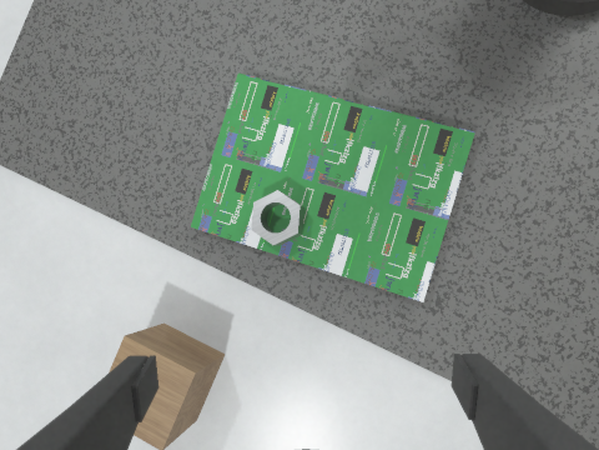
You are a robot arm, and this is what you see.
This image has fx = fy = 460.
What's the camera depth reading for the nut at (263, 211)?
31.0 cm
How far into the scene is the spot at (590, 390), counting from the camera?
28.6 cm
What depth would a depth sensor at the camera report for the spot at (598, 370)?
28.6 cm
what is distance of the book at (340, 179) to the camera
31.4 cm
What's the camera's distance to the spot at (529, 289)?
29.6 cm
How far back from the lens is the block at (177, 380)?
28.5 cm
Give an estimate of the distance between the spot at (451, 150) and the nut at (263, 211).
13.1 cm
